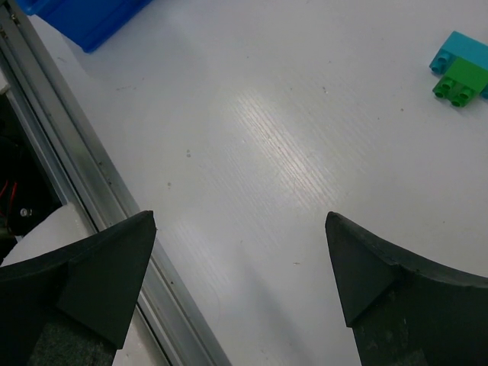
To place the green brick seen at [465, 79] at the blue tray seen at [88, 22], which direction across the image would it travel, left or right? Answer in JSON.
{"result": "left"}
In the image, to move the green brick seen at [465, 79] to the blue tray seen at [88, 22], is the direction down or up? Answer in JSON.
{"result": "up"}
